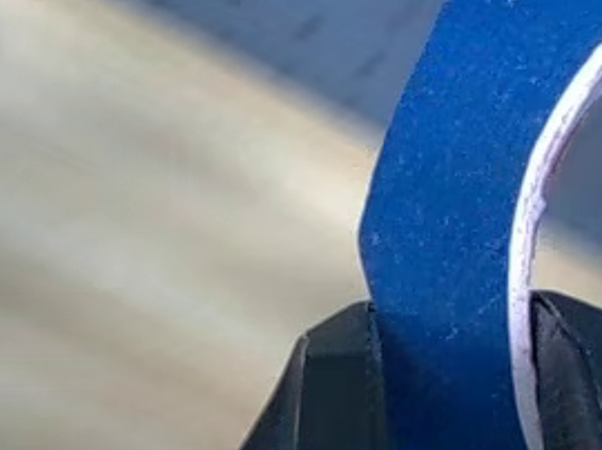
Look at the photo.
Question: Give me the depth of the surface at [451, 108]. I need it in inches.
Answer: 4.0

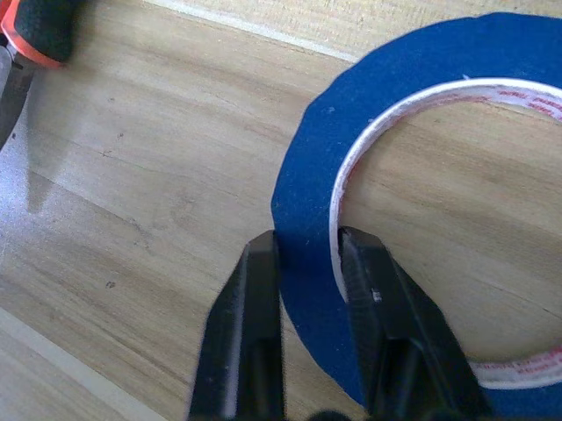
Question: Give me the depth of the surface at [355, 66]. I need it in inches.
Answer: 3.8

